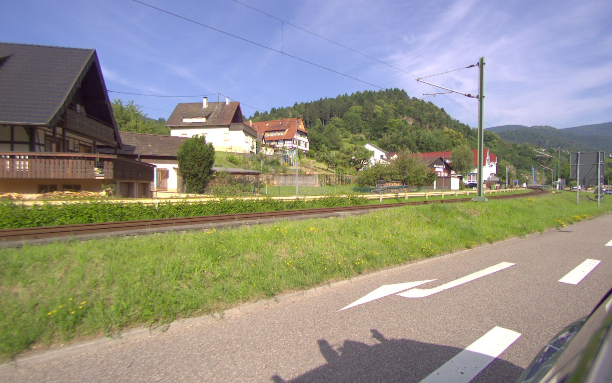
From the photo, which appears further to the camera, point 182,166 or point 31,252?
point 182,166

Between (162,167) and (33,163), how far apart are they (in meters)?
13.6

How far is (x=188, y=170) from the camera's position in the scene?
26372 mm

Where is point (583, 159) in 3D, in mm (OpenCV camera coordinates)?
(25586, -2461, 28718)

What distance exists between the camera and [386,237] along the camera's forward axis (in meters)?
7.39

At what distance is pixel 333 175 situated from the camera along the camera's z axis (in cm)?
5309

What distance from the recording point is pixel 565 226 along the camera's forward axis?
14.2 m

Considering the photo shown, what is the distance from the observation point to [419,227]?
896 centimetres

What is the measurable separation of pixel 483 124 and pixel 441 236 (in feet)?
35.8

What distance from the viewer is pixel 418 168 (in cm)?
4409

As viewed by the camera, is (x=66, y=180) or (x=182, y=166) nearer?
(x=66, y=180)

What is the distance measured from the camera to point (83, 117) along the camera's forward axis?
62.3 ft

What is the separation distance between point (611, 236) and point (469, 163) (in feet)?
248

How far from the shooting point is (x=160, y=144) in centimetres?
2975

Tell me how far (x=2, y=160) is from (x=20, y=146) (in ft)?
3.51

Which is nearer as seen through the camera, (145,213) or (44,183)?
(145,213)

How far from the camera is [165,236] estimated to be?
513 cm

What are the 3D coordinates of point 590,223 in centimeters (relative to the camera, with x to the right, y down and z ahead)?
(1384, 165, 1516)

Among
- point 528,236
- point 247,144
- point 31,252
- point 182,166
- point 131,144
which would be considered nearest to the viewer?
point 31,252

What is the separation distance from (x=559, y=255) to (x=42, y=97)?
22608 millimetres

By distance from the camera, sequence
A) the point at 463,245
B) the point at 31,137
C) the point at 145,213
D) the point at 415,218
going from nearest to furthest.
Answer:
the point at 463,245 → the point at 415,218 → the point at 145,213 → the point at 31,137

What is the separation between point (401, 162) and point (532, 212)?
31.7m

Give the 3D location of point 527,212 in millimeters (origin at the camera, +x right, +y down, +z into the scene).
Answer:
(10782, 1116, 15144)
